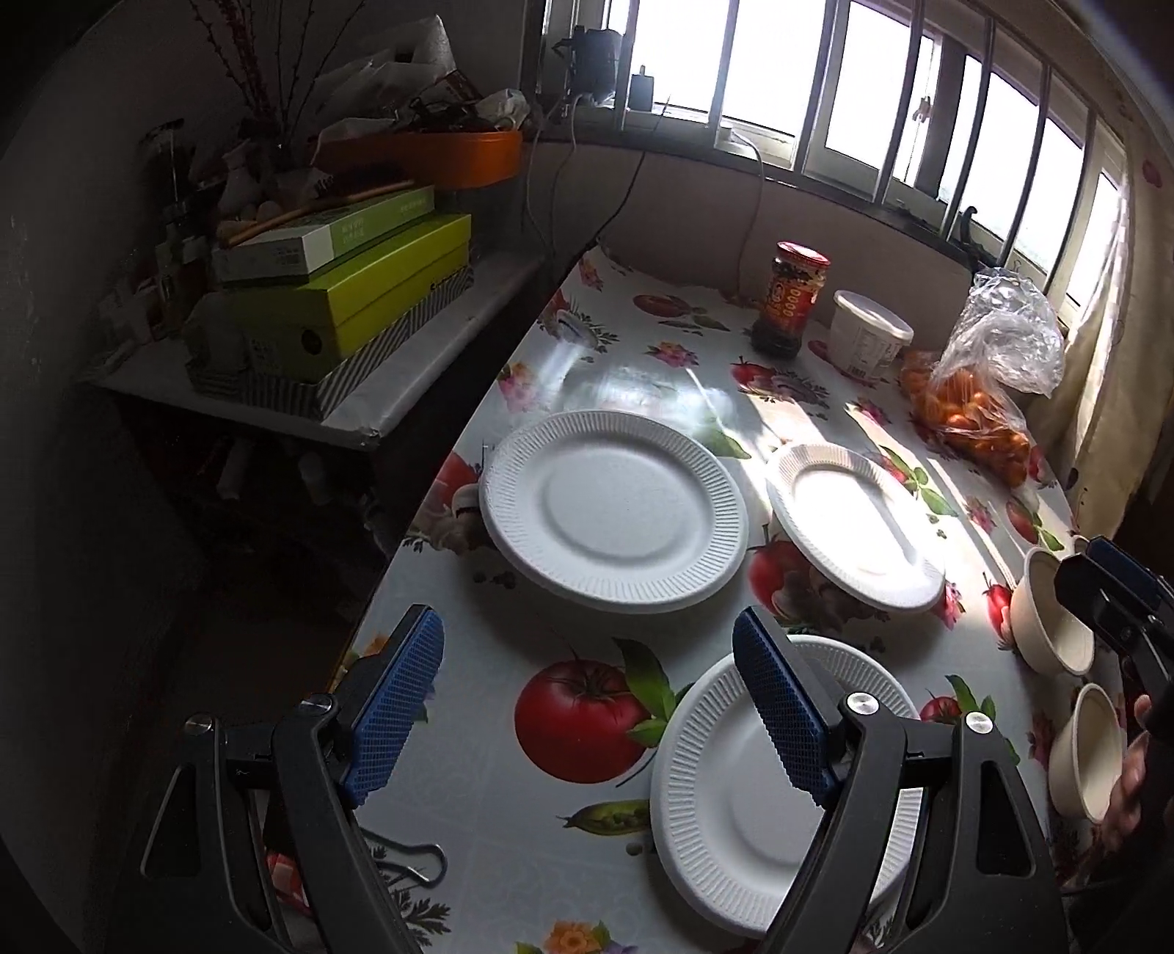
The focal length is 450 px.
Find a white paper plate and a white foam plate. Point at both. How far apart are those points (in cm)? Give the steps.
White paper plate: at (609, 508), depth ≈ 30.4 cm
White foam plate: at (853, 521), depth ≈ 31.9 cm
Gap in the image plane ≈ 20.2 cm
Depth gap = 31.9 − 30.4 = 1.5 cm
Total distance = √(gap in the image plane² + depth gap²) = √(20.2² + 1.5²) = 20.3 cm
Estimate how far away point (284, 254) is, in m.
0.288
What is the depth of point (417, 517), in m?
0.268
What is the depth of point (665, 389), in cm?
41.1
